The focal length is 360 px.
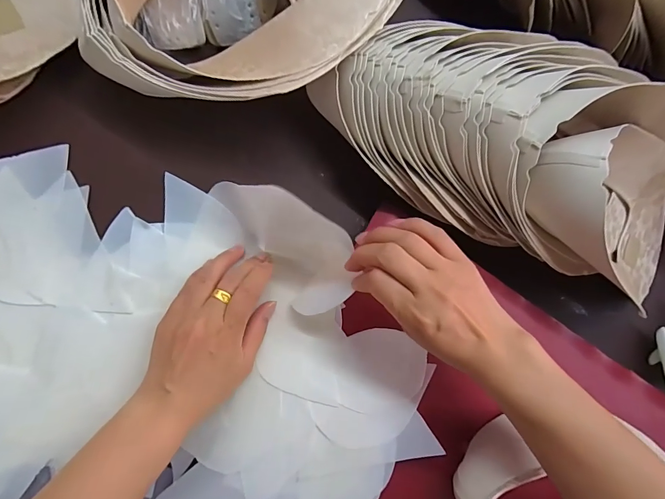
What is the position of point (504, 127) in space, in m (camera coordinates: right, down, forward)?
(0.130, -0.091, 0.265)

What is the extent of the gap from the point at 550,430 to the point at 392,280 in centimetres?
14.1

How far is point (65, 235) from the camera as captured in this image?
32.1cm

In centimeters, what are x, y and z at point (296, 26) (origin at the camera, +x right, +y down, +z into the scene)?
(-2.7, -17.4, 29.1)

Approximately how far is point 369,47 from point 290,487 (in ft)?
1.220

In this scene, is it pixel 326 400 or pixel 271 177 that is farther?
pixel 271 177

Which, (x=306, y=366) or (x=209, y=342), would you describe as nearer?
(x=209, y=342)

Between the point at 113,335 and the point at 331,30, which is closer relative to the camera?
the point at 331,30

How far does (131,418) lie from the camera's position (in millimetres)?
275

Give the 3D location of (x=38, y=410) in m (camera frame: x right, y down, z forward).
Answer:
(-0.237, 0.131, 0.309)

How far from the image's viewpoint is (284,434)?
311 millimetres

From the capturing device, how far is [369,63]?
294 mm

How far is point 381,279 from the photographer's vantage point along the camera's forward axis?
0.793 feet

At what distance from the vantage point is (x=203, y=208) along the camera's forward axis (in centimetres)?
33.9

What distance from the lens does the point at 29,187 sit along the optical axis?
1.045ft

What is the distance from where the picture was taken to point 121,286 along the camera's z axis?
32.6 centimetres

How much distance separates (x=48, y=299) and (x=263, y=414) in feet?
0.666

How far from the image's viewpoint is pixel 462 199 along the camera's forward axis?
1.009ft

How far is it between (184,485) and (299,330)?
16.3 centimetres

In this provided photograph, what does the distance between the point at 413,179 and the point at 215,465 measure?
0.298 metres

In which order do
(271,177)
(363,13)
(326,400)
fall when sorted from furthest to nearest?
(271,177), (326,400), (363,13)

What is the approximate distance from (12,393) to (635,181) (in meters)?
0.589

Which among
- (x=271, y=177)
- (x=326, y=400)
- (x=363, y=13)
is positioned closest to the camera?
(x=363, y=13)
